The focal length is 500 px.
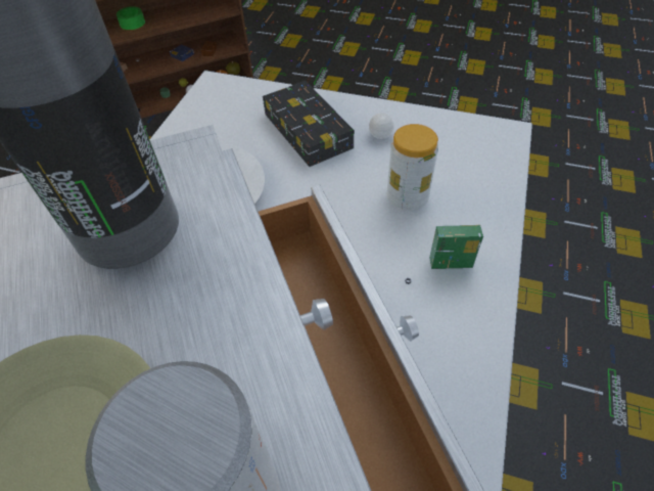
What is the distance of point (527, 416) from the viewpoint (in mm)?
1442

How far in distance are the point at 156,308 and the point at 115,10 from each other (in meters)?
2.244

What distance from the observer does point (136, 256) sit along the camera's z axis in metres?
0.397

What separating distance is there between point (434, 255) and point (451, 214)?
0.461 feet

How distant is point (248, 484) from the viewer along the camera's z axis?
0.209 meters

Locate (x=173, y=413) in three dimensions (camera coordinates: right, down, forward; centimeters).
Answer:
(-6.3, 6.9, 20.3)

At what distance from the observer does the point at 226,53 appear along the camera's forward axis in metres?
2.339

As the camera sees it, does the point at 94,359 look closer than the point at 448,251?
Yes

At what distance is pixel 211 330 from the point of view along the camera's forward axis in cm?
36.5

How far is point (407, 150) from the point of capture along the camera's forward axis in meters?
0.816

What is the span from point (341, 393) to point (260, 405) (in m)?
0.198

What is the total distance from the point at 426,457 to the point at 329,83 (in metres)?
2.287

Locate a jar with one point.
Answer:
(412, 166)

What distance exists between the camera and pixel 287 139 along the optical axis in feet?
3.445

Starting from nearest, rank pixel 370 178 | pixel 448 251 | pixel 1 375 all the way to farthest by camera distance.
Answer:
pixel 1 375 → pixel 448 251 → pixel 370 178

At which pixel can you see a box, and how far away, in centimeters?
(309, 123), 101.4 centimeters

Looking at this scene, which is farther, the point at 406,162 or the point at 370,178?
the point at 370,178

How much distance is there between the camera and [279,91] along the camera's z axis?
1.084 m

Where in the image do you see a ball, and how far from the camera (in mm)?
(381, 126), 1013 mm

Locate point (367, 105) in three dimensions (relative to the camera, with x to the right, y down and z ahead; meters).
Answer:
(0.092, -0.317, 1.126)
